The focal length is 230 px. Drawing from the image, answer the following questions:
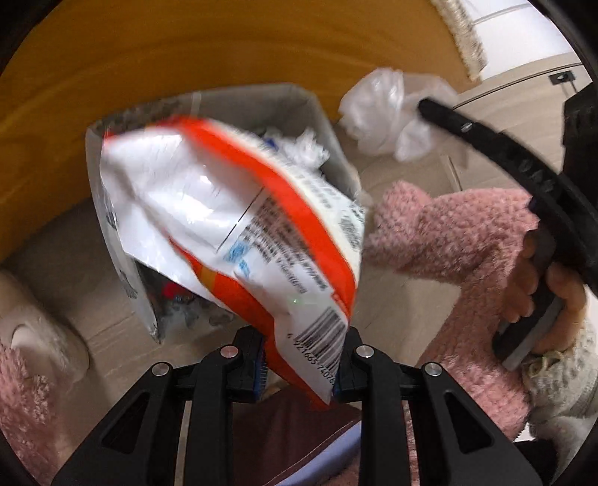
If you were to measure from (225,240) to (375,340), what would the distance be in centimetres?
56.6

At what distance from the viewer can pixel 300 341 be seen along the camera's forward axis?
0.073m

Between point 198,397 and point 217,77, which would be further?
point 217,77

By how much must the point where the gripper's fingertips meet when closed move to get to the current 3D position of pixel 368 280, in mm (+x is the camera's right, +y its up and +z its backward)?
(177, -37, -407)

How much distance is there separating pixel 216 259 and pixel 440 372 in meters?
0.091

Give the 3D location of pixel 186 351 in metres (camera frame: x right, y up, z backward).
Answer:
(-0.172, -0.158, -0.310)

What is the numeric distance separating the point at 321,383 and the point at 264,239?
0.056 metres

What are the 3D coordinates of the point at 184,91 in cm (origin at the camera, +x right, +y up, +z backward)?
(-9.8, 14.1, -14.9)

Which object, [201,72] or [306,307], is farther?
[201,72]

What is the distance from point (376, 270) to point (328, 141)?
38.3cm

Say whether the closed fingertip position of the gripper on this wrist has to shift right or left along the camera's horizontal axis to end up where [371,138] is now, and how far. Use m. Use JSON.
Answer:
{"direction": "right", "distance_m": 0.059}

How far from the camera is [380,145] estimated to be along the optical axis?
0.156 metres

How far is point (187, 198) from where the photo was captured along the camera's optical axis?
0.079 metres

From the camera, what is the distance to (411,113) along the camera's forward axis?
0.425 ft

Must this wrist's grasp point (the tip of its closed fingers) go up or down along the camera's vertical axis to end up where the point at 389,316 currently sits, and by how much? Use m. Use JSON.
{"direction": "down", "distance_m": 0.144}

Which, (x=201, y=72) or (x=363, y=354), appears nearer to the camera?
(x=363, y=354)

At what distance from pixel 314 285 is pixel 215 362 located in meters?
0.044

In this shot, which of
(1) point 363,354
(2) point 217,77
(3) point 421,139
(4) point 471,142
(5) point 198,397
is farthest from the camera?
(2) point 217,77

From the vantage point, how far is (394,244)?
0.310 meters

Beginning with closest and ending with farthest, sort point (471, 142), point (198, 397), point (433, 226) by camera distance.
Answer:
point (198, 397), point (471, 142), point (433, 226)

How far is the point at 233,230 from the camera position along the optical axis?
80 mm

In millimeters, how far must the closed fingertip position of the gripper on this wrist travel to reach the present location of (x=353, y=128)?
145

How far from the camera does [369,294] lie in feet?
1.758

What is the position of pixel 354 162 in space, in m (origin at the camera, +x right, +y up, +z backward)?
(0.158, 0.239, -0.574)

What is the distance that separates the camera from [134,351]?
0.264 m

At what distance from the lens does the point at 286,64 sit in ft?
0.584
